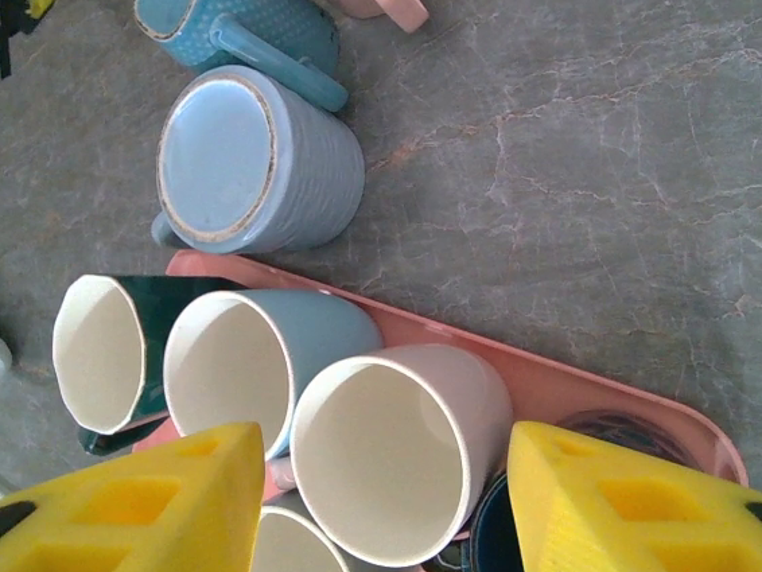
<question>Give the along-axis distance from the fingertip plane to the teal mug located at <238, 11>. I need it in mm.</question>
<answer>240</answer>
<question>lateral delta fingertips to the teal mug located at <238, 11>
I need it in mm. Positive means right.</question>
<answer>-79</answer>
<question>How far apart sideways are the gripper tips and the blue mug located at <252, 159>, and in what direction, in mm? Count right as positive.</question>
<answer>-69</answer>
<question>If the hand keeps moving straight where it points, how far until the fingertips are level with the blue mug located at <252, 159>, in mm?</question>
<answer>195</answer>
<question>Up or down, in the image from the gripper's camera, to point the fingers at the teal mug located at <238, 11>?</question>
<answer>up</answer>
